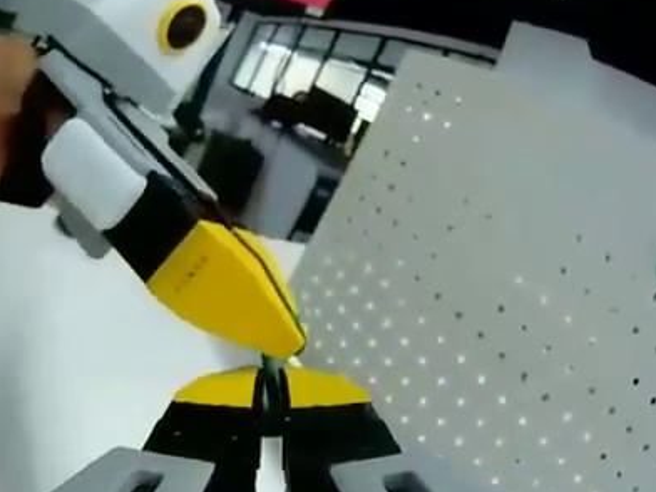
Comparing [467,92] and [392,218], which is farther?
[392,218]

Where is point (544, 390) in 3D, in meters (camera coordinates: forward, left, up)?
(0.214, -0.165, -0.112)

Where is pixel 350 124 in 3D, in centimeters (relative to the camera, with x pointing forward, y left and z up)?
(282.5, -20.6, 99.7)

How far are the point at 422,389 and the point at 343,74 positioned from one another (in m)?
4.955

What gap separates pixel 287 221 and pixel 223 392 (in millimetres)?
2249

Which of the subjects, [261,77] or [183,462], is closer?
[183,462]

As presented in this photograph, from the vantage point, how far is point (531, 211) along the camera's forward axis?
0.241 meters

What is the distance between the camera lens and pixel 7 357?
0.625 feet

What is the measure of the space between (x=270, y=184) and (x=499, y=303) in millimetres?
2322

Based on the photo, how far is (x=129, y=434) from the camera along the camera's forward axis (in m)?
0.219

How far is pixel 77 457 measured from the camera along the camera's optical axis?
172 mm

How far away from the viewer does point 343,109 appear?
2778 millimetres

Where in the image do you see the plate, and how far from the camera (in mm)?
(516, 290), 245 mm

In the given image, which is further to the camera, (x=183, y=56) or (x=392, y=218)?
(x=392, y=218)

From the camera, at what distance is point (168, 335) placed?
33.8 centimetres

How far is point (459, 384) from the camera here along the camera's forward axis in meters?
0.265

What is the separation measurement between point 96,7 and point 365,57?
194.73 inches

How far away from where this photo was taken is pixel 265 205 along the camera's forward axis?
2.469 metres

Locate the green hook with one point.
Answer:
(268, 374)
